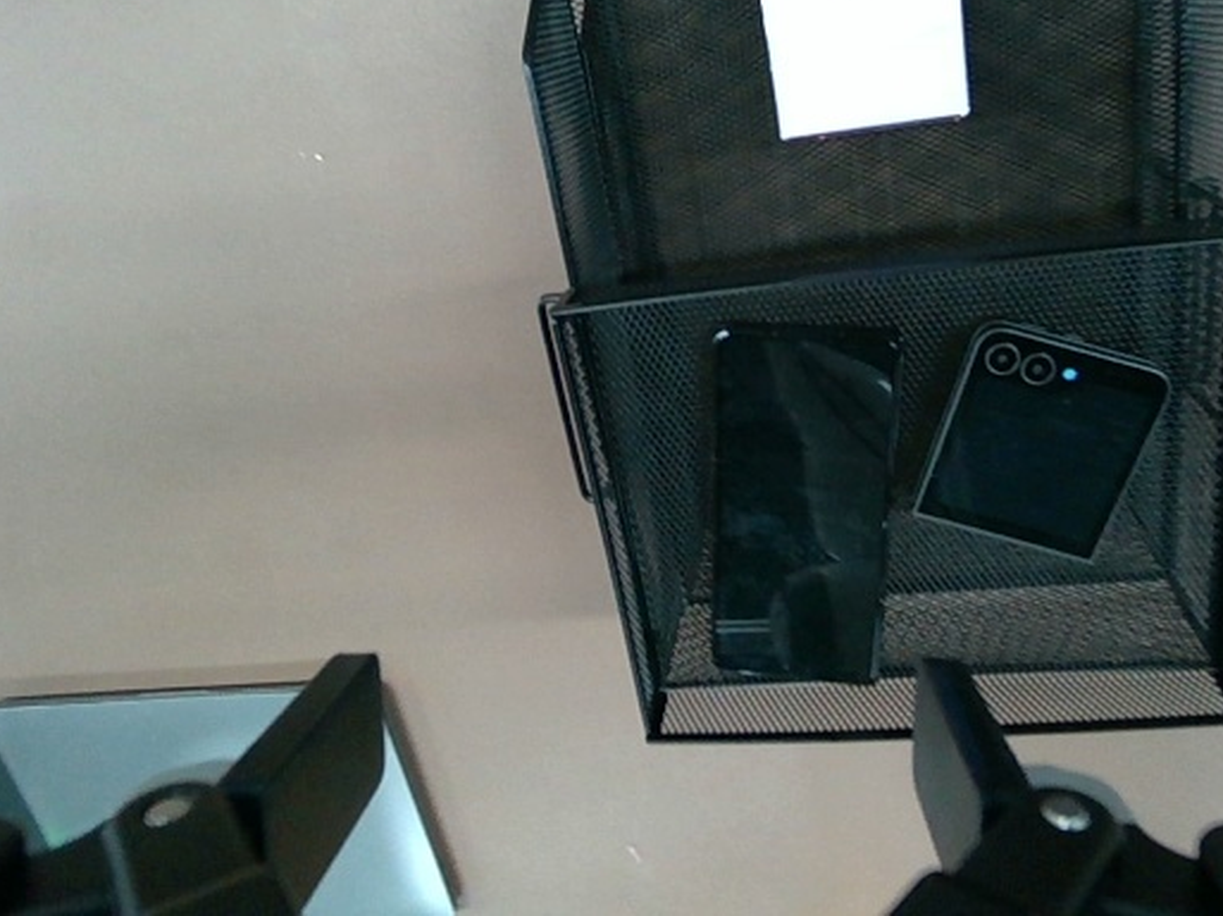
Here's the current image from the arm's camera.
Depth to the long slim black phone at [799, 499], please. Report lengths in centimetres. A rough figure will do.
About 37 cm
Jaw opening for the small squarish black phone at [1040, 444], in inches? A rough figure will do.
About 3 in
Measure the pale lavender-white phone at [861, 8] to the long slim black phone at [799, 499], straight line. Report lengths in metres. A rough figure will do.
About 0.19 m
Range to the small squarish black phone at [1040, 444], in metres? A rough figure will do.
About 0.34 m
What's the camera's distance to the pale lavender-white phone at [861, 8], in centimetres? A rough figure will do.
About 34 cm
